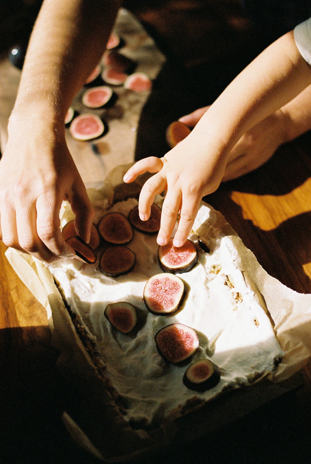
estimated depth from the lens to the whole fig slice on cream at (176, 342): 12.7in
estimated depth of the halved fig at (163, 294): 13.5in
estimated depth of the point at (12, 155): 11.7in
